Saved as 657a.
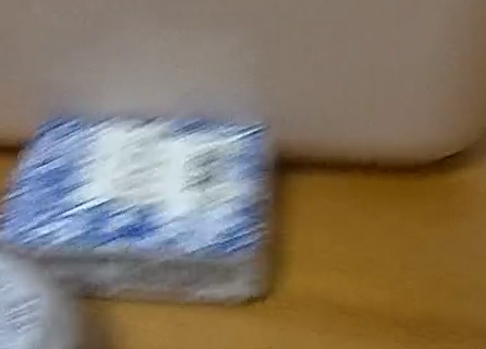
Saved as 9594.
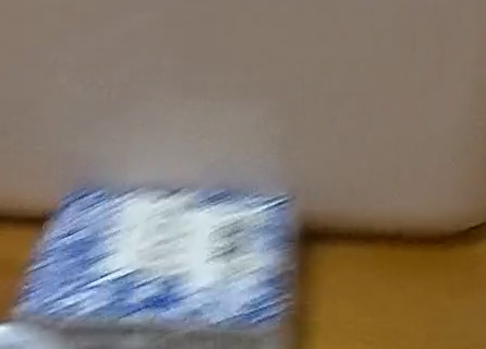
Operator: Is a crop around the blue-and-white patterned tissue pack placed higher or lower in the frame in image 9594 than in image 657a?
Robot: lower
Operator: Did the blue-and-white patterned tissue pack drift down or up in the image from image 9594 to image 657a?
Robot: up
